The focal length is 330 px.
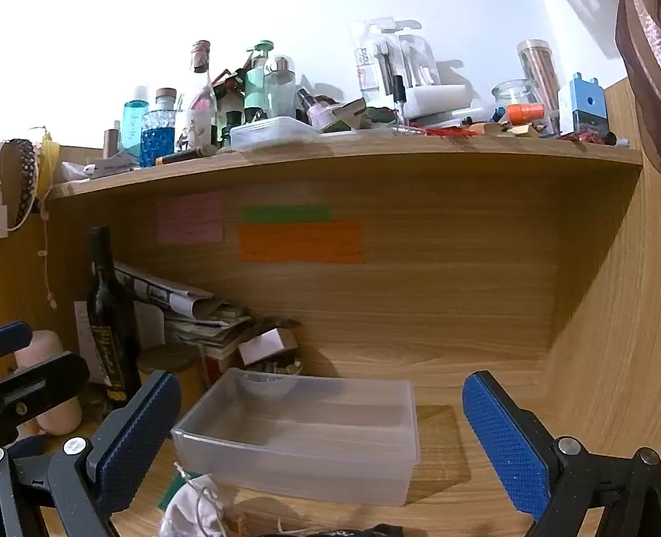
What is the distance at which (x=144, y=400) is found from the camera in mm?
82

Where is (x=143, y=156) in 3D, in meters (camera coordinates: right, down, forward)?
(-0.231, -0.141, 0.351)

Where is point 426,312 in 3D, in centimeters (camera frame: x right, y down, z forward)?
(14.8, 6.7, 49.6)

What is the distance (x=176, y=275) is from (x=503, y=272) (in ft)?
1.84

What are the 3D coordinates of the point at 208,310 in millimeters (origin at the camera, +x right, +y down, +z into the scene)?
(-189, 65, 493)

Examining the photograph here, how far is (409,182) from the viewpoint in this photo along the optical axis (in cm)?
46.8

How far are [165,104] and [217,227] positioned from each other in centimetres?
23.7

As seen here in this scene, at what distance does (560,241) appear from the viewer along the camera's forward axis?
0.43 meters

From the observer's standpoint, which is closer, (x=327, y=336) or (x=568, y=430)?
(x=568, y=430)

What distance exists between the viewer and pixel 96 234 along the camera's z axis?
1.160 ft

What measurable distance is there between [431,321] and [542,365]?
0.22 metres

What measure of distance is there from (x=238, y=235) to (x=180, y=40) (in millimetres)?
436

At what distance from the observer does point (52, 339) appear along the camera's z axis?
0.34 metres

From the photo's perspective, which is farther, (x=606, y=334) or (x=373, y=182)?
(x=373, y=182)

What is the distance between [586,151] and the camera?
221 mm

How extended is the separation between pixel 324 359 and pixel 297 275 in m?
0.15

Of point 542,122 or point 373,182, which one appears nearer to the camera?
point 542,122

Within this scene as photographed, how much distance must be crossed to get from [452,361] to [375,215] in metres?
0.26

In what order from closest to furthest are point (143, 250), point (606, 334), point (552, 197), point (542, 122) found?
point (542, 122)
point (606, 334)
point (552, 197)
point (143, 250)

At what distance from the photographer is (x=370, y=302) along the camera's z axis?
0.51m

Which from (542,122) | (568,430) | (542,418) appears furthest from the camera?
(542,418)

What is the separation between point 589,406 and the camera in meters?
0.30

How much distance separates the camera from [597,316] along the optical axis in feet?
1.02
